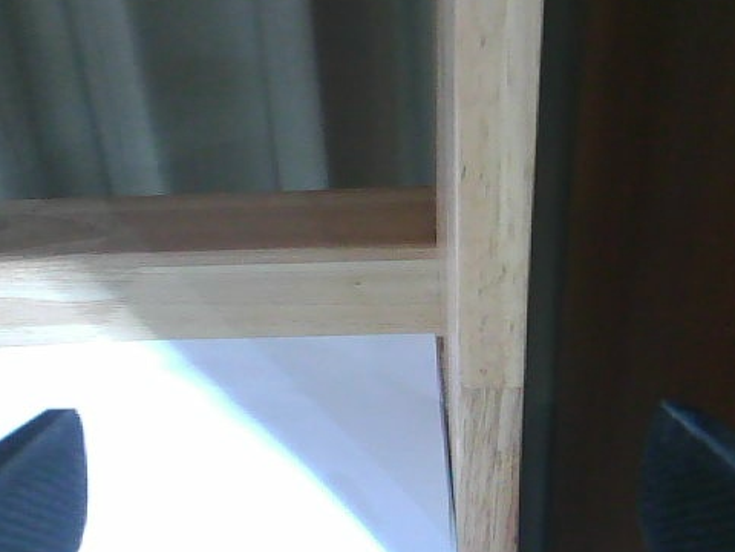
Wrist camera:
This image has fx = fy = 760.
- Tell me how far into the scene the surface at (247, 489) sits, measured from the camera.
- 11.5 inches or so.
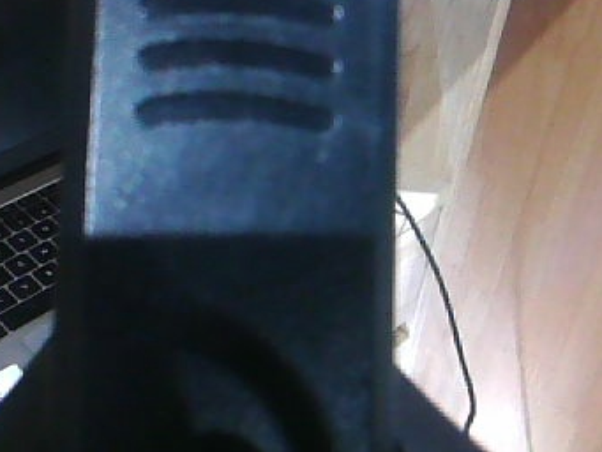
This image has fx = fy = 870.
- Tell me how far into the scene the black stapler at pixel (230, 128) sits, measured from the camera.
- 3.4 inches or so.
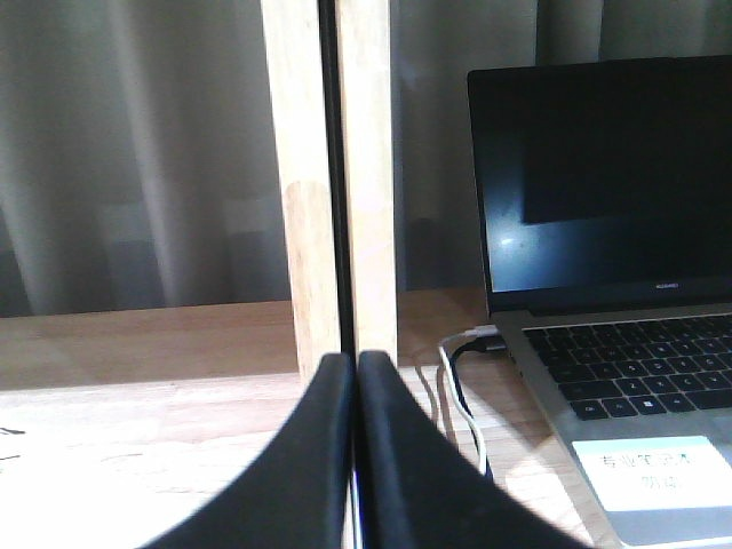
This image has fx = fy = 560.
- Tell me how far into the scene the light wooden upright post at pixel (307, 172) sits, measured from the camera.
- 8.3 inches or so.
